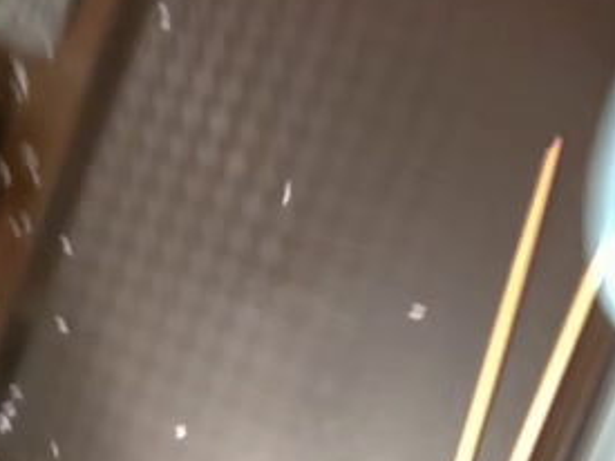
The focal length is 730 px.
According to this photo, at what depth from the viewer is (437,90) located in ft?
1.153

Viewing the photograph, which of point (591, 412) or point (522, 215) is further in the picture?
point (522, 215)

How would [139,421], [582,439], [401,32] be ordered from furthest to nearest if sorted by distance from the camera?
[139,421], [401,32], [582,439]

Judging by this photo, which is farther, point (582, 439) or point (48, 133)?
point (48, 133)

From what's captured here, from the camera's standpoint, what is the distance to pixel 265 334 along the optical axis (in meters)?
0.369

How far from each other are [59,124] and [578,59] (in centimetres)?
28.3

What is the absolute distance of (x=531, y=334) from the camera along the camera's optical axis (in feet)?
1.061

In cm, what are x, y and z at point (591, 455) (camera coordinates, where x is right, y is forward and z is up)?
(10.8, 26.2, -8.5)

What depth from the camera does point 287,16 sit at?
38.3 centimetres

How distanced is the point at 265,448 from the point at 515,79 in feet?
0.713

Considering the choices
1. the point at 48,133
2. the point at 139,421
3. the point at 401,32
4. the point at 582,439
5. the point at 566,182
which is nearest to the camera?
the point at 582,439

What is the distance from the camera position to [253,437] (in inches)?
14.35

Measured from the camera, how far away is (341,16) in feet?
1.224

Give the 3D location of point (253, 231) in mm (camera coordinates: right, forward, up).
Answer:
(-26, 377, -1)

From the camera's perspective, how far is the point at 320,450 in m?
0.352

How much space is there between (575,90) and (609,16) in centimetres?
3.6

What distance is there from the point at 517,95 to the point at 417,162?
5.6cm

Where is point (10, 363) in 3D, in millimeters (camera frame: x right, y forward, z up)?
(-168, 422, -76)

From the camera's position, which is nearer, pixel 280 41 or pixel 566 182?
pixel 566 182

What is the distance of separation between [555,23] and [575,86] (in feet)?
0.104

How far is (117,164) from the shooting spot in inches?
16.13

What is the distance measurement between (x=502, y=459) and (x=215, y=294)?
0.541 ft

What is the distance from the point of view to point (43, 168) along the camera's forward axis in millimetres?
428
